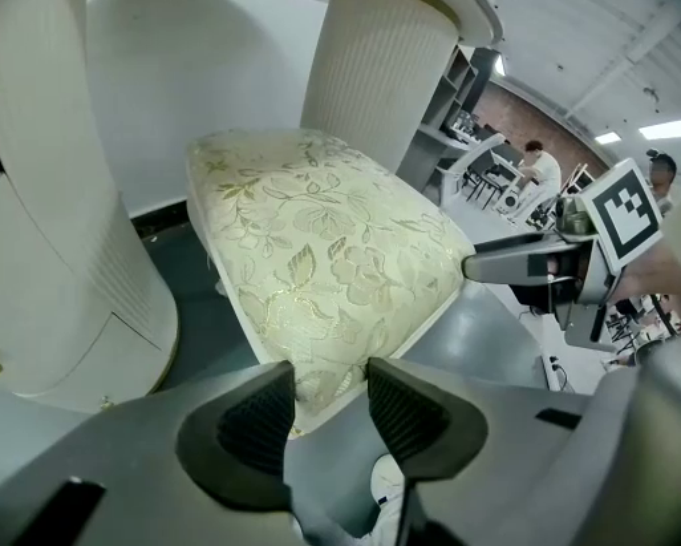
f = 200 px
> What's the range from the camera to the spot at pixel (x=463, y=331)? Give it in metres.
0.611 meters
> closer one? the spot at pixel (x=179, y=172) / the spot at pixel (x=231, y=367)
the spot at pixel (x=231, y=367)
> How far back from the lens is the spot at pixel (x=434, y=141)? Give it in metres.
0.789 meters
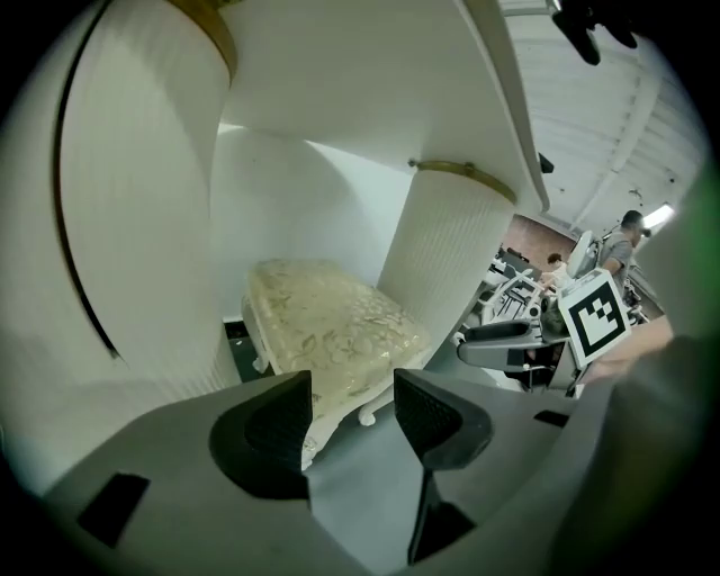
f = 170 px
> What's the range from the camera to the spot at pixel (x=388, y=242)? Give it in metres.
0.781 meters
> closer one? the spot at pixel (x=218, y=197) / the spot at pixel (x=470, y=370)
the spot at pixel (x=218, y=197)
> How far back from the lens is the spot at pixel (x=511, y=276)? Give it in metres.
2.079 meters
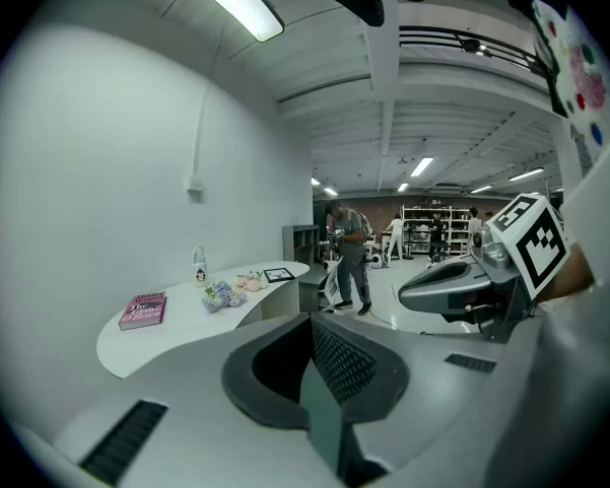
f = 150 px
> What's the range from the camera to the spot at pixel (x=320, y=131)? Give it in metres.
2.129 meters
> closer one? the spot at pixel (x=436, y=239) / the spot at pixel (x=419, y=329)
the spot at pixel (x=419, y=329)
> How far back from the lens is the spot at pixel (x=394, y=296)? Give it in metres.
2.408 meters
